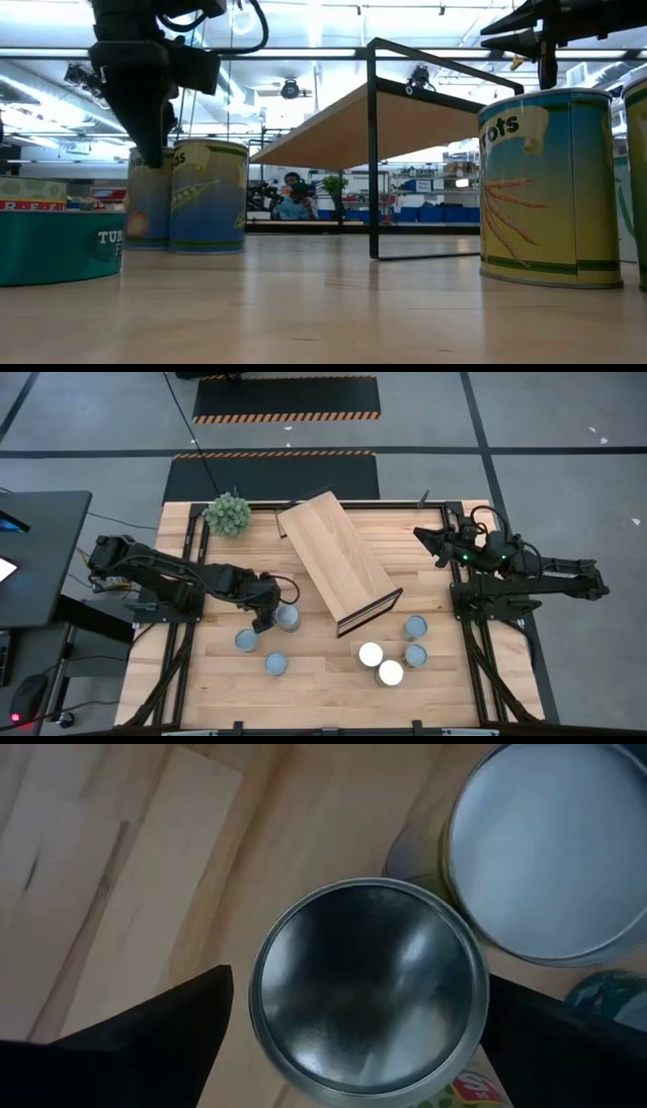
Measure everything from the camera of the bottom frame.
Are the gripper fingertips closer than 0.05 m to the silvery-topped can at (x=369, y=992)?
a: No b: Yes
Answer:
b
